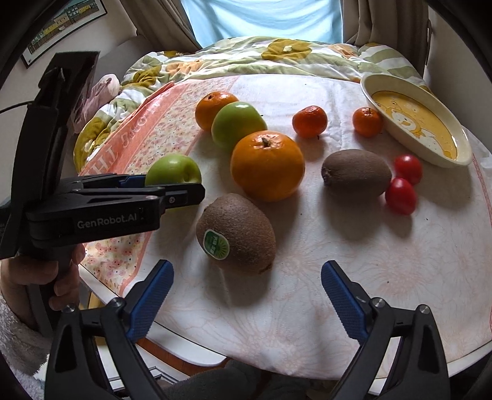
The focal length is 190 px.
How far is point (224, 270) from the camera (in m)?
0.145
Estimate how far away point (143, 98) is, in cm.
75.7
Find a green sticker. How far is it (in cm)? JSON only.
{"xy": [216, 245], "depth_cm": 11.8}
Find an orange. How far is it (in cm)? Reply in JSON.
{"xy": [267, 161], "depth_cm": 12.7}
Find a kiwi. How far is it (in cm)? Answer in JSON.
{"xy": [234, 234], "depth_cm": 11.7}
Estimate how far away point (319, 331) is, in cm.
10.8
